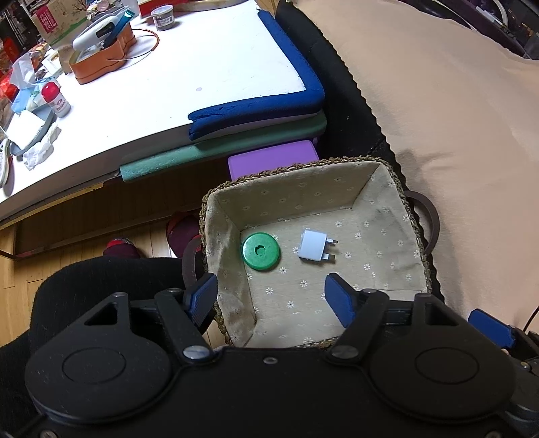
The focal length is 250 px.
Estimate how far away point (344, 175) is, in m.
0.293
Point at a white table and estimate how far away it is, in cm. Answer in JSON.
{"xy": [175, 84], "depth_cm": 36.7}
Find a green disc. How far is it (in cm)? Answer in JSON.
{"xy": [261, 251], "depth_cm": 32.4}
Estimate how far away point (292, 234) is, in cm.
34.0
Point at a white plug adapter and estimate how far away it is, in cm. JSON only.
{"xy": [313, 249], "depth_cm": 30.4}
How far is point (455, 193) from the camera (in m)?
0.225
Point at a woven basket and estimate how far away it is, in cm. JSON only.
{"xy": [373, 189], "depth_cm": 30.4}
